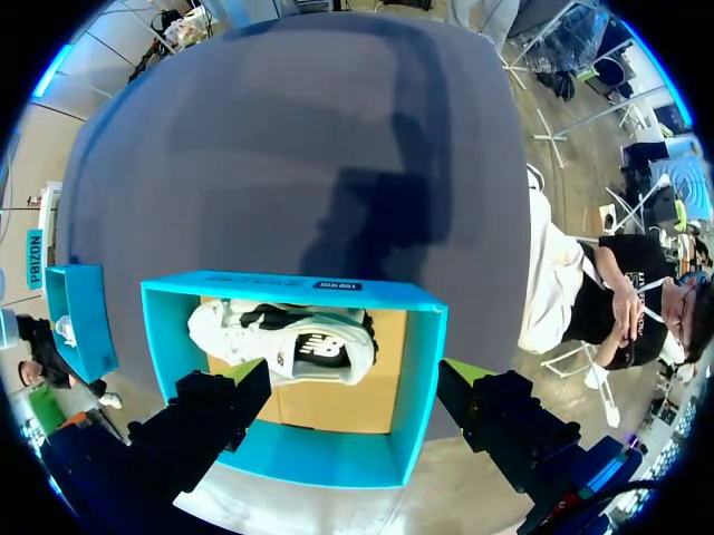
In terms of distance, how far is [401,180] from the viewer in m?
0.339

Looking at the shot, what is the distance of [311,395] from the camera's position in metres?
0.367

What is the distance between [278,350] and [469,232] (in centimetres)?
32.8

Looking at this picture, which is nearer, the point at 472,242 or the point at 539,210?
the point at 472,242

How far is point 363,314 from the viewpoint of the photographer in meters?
0.331

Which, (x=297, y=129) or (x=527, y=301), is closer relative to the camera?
(x=297, y=129)

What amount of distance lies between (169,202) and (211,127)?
0.167m

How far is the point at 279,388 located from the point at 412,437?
24.0 centimetres

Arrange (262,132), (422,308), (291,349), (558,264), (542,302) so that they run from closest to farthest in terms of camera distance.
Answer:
(422,308), (291,349), (262,132), (542,302), (558,264)

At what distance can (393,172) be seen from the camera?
33.8cm

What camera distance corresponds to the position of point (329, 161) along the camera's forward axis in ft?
1.103

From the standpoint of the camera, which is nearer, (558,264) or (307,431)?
(307,431)

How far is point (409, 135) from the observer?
332 millimetres

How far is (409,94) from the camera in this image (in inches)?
12.71

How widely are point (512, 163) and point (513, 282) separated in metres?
0.224

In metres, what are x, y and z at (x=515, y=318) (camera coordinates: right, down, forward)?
(0.300, 0.085, 0.362)

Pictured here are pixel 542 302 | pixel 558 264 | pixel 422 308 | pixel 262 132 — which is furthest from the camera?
pixel 558 264

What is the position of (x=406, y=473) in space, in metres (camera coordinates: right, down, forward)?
(0.074, 0.288, 0.242)

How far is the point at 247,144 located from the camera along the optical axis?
1.089ft

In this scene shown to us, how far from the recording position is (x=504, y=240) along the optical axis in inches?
13.71

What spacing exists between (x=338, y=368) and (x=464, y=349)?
0.224 meters

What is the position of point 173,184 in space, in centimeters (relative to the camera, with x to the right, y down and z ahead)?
(-35.7, -17.4, 33.7)

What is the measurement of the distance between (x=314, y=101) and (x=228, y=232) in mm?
268
